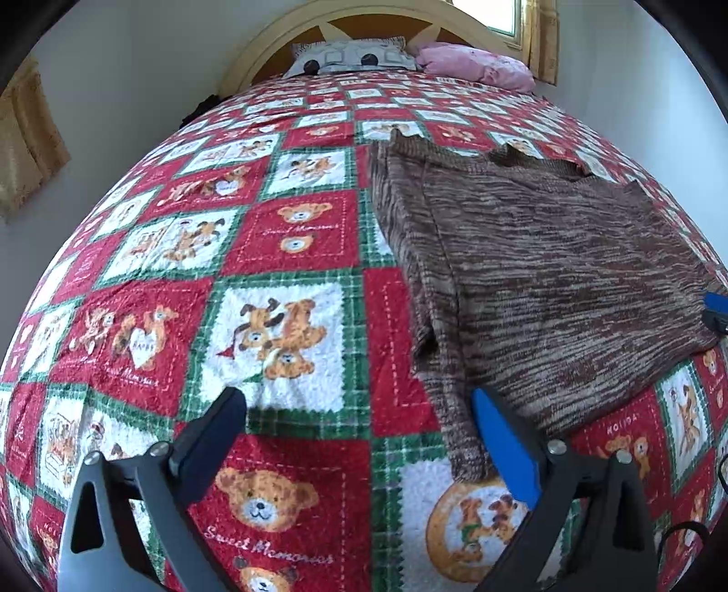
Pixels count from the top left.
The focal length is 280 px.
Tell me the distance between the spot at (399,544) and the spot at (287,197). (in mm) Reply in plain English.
The spot at (399,544) and the spot at (287,197) sit about 246 millimetres from each other.
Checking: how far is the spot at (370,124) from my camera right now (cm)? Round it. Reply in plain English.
The range from the camera to the spot at (370,124) is 31 centimetres.
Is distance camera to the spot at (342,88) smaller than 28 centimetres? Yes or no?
no
